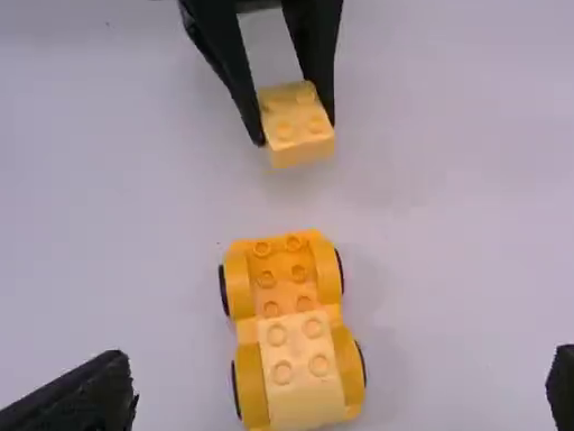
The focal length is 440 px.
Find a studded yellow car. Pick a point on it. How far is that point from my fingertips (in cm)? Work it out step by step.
Where the fingertips would meet: at (343, 373), depth ≈ 9.5 cm
Studded yellow car: at (297, 368), depth ≈ 18.6 cm
Ahead = object depth - fingertip depth = 18.6 - 9.5 = 9.1 cm
Right of the fingertips ≈ -1.9 cm
Down from the fingertips ≈ 3.1 cm
Distance = √(ahead² + right² + down²) = √(9.1² + (-1.9)² + 3.1²) = 9.8 cm
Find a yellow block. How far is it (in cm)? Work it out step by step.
Position in the image: (295, 117)
Opposite edges: (288, 83), (305, 163)
Span in pixels = √((305 - 288)² + (163 - 83)²) = 82 px
Actual span ≈ 4.2 cm
Depth = focal length · actual span / span in pixels = 440 · 4.2 / 82 = 22.5 cm
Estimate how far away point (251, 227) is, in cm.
25.4
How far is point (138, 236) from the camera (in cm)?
24.3
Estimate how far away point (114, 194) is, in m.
0.25
